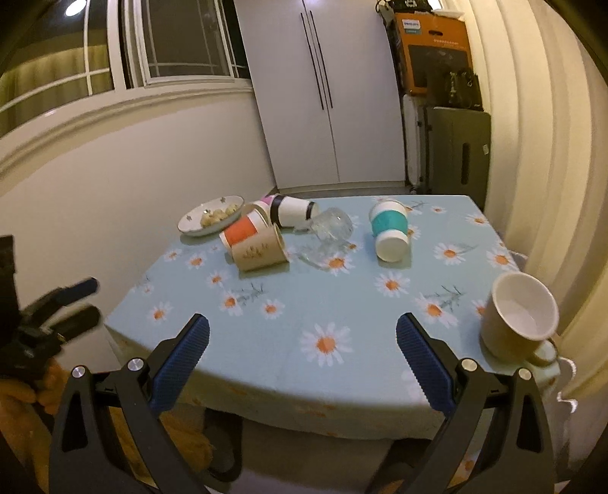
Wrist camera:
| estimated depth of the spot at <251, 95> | 144.9 centimetres |
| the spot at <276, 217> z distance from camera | 49.9 centimetres |
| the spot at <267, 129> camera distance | 160.0 centimetres |
